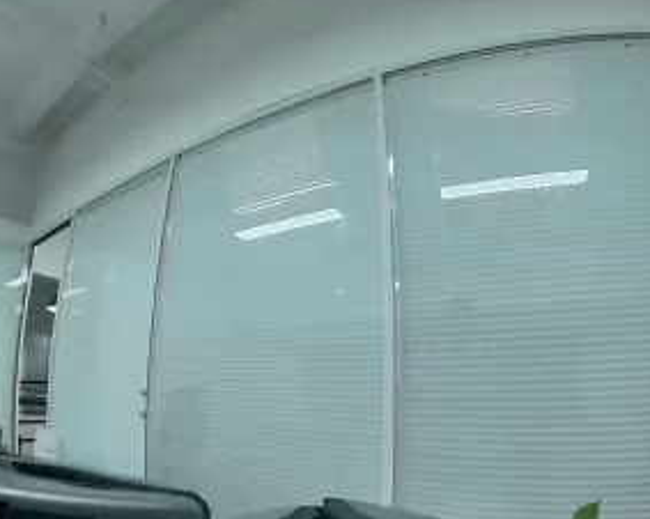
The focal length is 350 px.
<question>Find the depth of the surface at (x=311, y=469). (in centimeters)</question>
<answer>That's 94.0 cm.</answer>
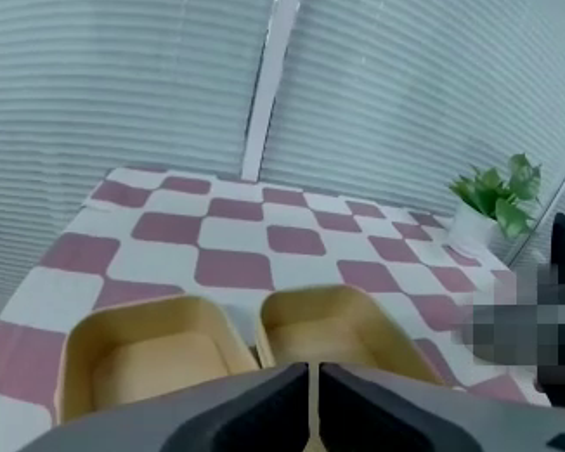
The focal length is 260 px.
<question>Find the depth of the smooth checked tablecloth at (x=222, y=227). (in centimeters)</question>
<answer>That's 36.0 cm.</answer>
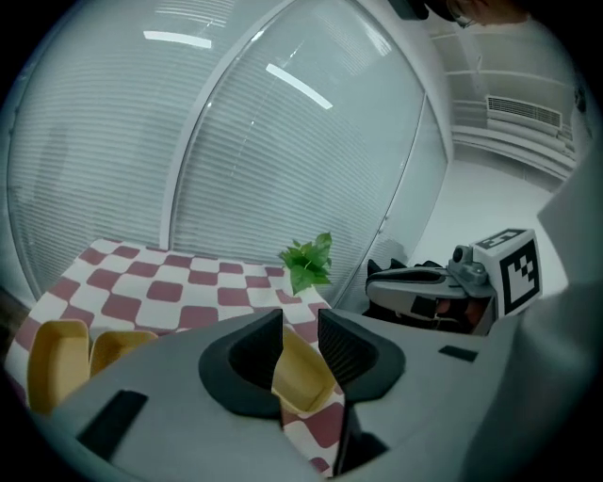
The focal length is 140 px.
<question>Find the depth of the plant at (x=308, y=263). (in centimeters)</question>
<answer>That's 38.8 cm.</answer>
